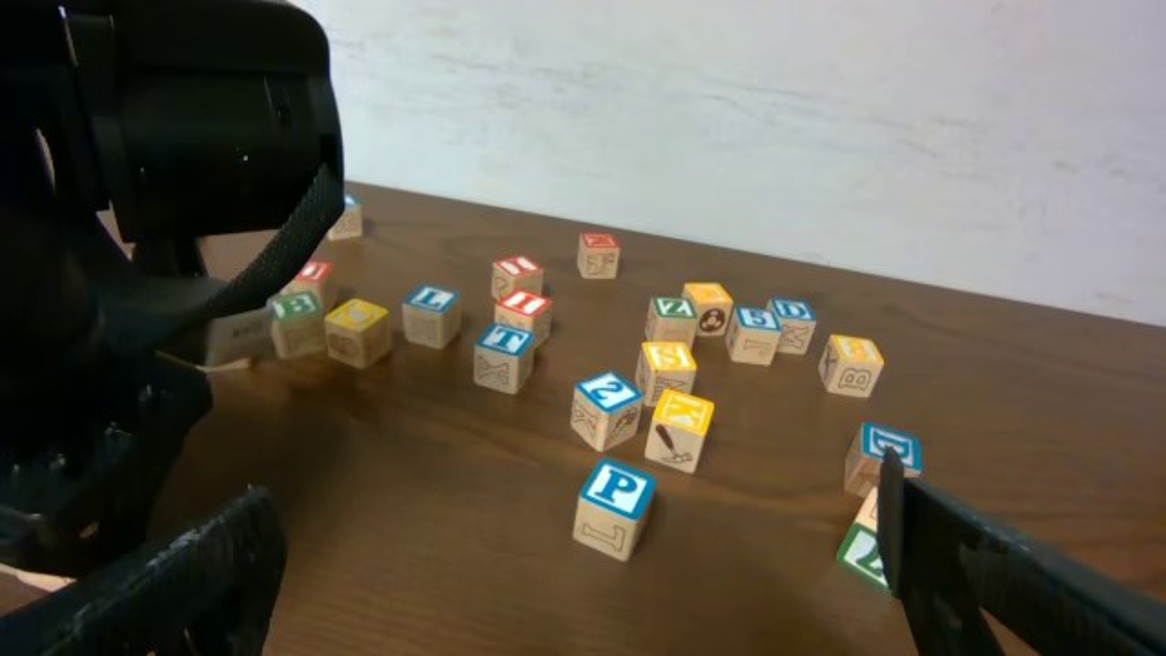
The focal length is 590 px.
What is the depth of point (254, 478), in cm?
30.1
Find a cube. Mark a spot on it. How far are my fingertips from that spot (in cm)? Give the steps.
Where the fingertips would meet: at (576, 543), depth: about 9.5 cm
Cube: at (622, 485), depth: about 27.8 cm
Ahead = object depth - fingertip depth = 27.8 - 9.5 = 18.3 cm
Right of the fingertips: about 2.1 cm
Down from the fingertips: about 4.0 cm
Distance = sqrt(ahead^2 + right^2 + down^2) = sqrt(18.3^2 + 2.1^2 + 4.0^2) = 18.8 cm
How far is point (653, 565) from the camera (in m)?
0.281
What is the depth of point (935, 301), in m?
0.550
